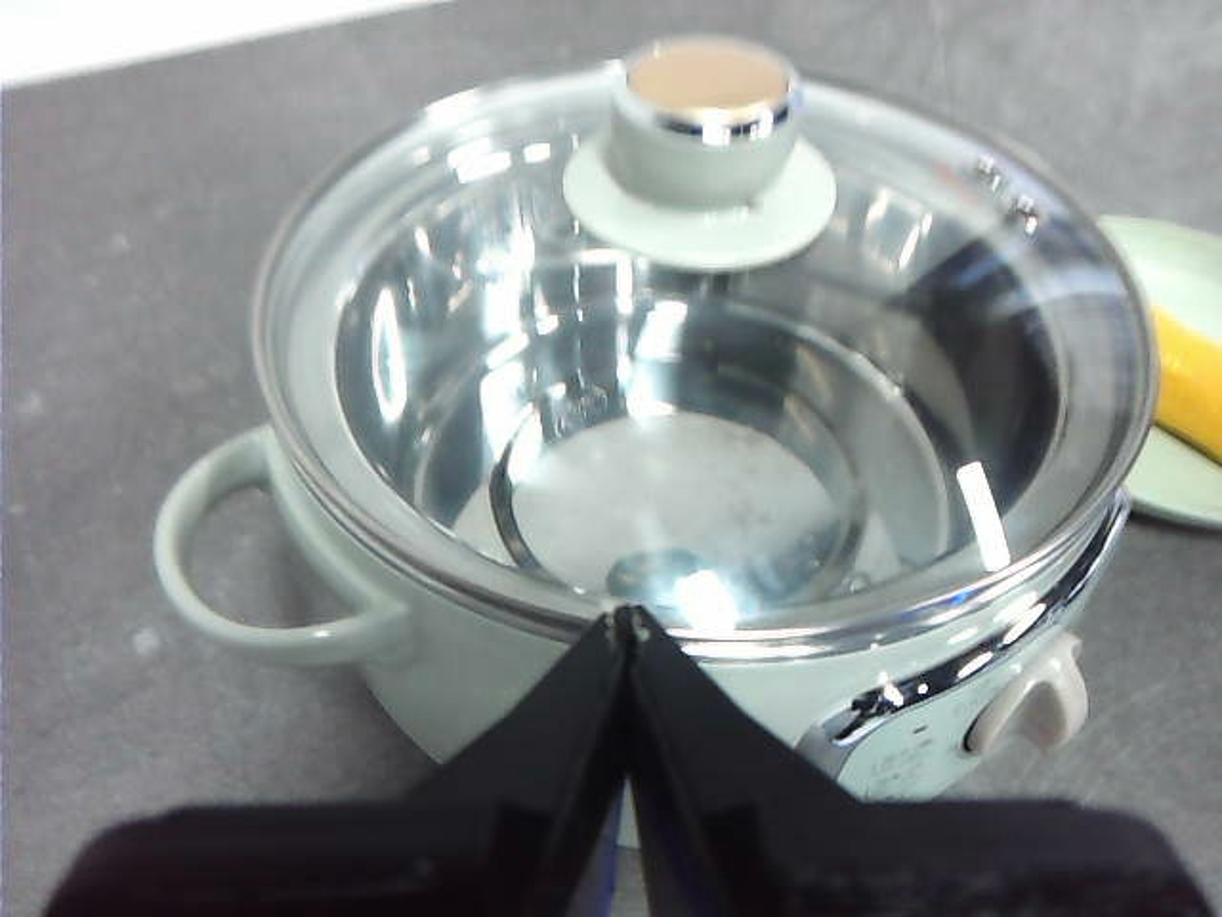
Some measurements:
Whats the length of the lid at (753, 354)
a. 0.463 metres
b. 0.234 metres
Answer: b
